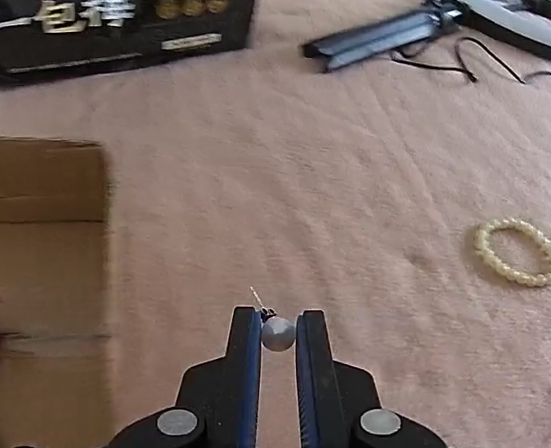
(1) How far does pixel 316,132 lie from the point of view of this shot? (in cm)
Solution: Roughly 36.3 centimeters from the viewpoint.
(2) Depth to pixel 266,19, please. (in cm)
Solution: 45.3 centimeters, roughly.
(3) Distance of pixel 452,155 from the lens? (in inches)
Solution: Somewhere near 14.4 inches.
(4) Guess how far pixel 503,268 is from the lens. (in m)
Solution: Around 0.298 meters.
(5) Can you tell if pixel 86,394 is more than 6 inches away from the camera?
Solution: yes
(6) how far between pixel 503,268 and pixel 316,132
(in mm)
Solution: Around 164 millimeters.
